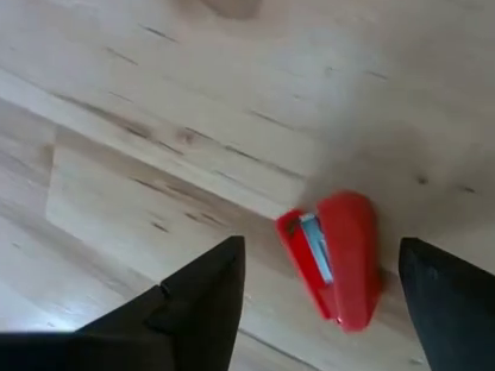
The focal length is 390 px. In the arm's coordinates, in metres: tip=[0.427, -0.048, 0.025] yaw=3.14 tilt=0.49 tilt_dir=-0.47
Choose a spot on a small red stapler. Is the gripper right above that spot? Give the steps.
Small red stapler: pixel (332, 261)
Where the gripper would land: (332, 259)
Error right in the picture ≈ 0.001 m
Error up in the picture ≈ 0.000 m
Picture right, in the arm's axes = (cos(yaw), sin(yaw)) = (cos(3.14), sin(3.14)) = (-1.000, 0.002)
Picture up, in the arm's axes = (-sin(yaw), cos(yaw)) = (-0.002, -1.000)
Move = error right · picture right + error up · picture up = 0.001 · (-1.000, 0.002) + 0.000 · (-0.002, -1.000) = (-0.001, 0.000) m
Target = tip + move = (0.427, -0.048) + (-0.001, 0.000) = (0.426, -0.048) m
Distance to move = √((-0.001)² + 0.000²) = 0.001 m
Lined up (within 0.02 m)? 0.001 < 0.02, so yes
